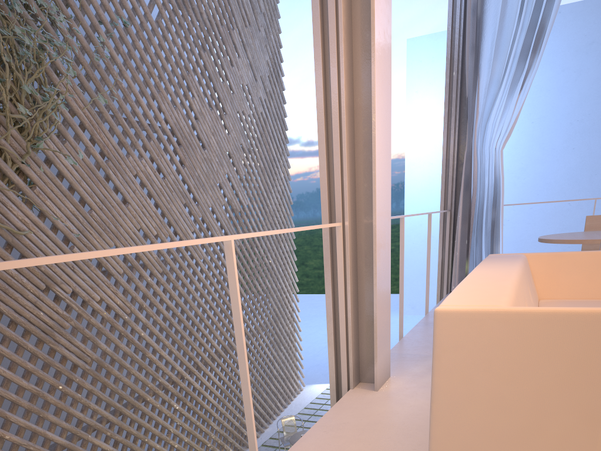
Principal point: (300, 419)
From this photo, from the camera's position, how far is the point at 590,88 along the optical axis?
23.2 feet

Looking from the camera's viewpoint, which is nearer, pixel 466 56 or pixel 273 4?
pixel 466 56

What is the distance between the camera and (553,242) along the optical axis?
2137 millimetres

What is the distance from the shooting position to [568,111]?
7.28 m

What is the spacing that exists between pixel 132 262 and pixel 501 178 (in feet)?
7.04

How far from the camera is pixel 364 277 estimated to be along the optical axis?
1.43 metres

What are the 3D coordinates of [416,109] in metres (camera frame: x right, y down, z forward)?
(1.94, -5.19, 8.08)

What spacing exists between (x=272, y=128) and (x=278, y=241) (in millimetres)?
977

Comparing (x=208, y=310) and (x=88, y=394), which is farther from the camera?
(x=208, y=310)

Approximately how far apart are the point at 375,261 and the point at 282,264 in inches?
148

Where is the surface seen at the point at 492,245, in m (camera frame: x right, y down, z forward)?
(1.13, -1.02, 2.83)

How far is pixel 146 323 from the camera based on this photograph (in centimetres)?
289

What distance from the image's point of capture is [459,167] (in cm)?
283

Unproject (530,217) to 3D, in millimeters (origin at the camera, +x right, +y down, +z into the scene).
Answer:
(3799, -3342, 7985)

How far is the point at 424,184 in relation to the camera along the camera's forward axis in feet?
27.7

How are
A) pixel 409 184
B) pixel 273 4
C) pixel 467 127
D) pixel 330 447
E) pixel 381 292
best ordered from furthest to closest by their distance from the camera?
pixel 409 184, pixel 273 4, pixel 467 127, pixel 381 292, pixel 330 447

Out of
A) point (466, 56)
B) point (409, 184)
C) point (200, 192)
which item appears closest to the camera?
point (466, 56)

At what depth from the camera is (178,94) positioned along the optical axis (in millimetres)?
3061

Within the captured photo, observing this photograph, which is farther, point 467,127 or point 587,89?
point 587,89

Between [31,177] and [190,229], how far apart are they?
4.23ft

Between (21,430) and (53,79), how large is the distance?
1.57 m

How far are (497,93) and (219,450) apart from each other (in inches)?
121

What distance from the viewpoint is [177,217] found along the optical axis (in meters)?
3.13
